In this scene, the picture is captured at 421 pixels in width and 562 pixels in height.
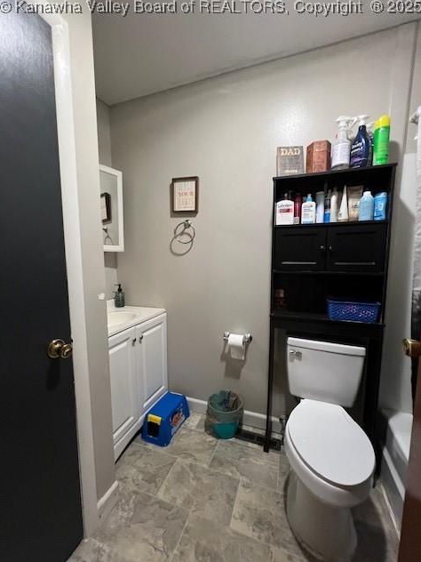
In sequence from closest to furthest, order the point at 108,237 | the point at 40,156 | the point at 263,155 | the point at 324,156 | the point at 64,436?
the point at 40,156
the point at 64,436
the point at 324,156
the point at 263,155
the point at 108,237

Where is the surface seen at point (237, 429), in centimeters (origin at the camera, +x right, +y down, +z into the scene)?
(20, 112, 176)

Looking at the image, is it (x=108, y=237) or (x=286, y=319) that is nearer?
(x=286, y=319)

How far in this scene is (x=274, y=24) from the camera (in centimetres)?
126

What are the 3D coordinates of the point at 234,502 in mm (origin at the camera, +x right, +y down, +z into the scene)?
(126, 1192, 1263)

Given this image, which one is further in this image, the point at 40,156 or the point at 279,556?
the point at 279,556

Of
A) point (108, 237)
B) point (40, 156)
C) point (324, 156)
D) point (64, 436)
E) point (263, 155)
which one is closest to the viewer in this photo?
point (40, 156)

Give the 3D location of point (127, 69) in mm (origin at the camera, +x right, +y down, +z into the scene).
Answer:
(-556, -1411, 1559)

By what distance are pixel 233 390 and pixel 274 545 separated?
85cm

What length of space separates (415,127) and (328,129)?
0.44 meters

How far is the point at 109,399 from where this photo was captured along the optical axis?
118cm

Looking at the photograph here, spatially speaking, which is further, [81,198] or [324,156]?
[324,156]

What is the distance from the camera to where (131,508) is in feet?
4.05

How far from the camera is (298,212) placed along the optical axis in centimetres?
142

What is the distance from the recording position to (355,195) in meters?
1.33

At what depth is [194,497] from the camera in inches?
50.8

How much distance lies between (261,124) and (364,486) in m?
1.97

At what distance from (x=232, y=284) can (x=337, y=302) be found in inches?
27.7

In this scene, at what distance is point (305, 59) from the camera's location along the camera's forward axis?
4.68 feet

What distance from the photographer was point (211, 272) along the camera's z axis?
70.5 inches

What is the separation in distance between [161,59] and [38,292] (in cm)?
161

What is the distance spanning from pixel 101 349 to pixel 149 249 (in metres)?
1.03

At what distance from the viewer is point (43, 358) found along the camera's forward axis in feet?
2.80
